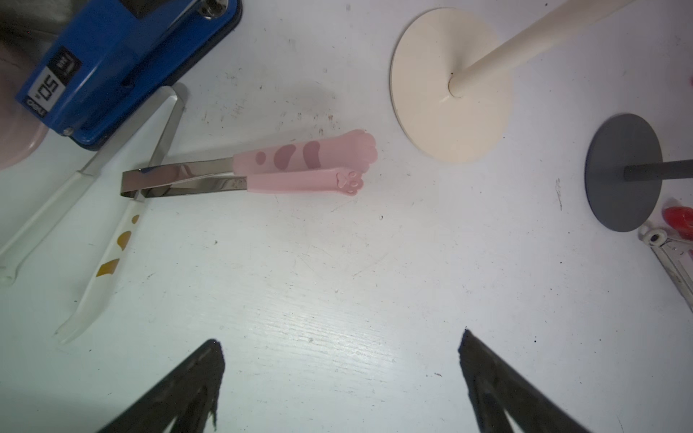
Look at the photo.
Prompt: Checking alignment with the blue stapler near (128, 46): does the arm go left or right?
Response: To bring the tool in line with the blue stapler near (128, 46), nudge it left.

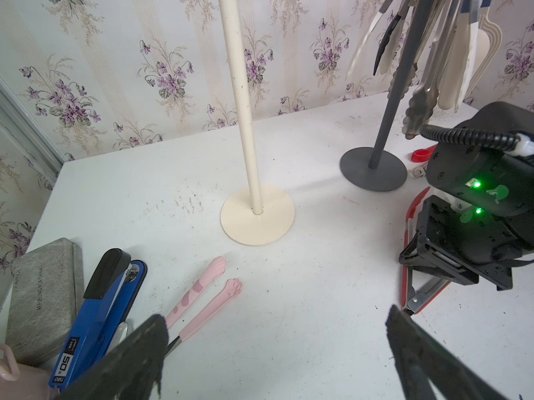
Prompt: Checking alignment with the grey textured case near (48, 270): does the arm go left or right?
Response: To bring the tool in line with the grey textured case near (48, 270), nudge it left.

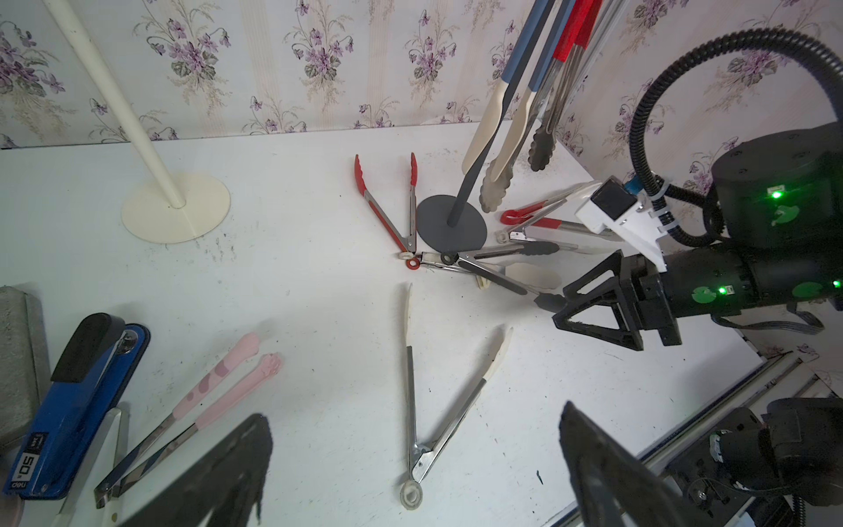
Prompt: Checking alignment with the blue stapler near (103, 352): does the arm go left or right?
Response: To bring the tool in line with the blue stapler near (103, 352), nudge it left.

